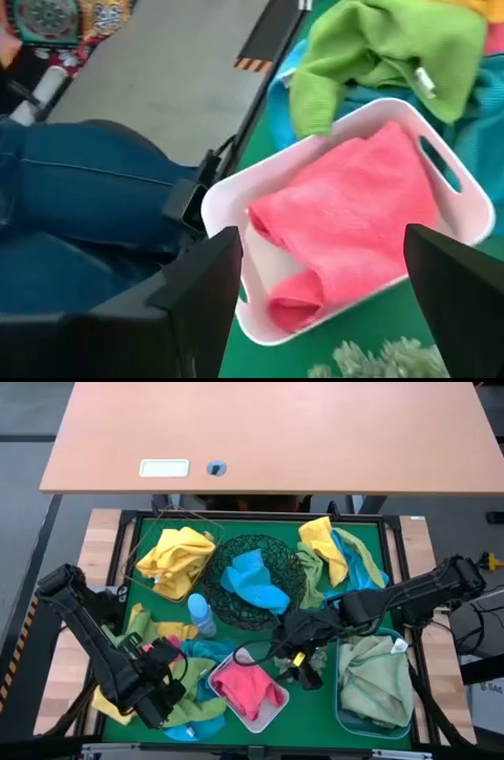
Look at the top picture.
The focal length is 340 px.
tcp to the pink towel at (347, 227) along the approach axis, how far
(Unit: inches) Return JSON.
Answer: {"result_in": 5.6}
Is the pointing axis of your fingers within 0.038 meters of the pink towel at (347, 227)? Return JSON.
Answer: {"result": false}
